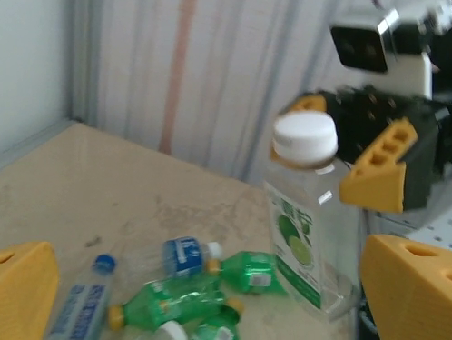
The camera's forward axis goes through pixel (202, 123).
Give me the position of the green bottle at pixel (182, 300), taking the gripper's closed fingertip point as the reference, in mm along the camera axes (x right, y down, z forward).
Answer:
(-27, 206, 385)
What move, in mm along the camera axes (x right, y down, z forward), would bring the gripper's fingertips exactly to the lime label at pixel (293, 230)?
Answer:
(66, 45, 166)
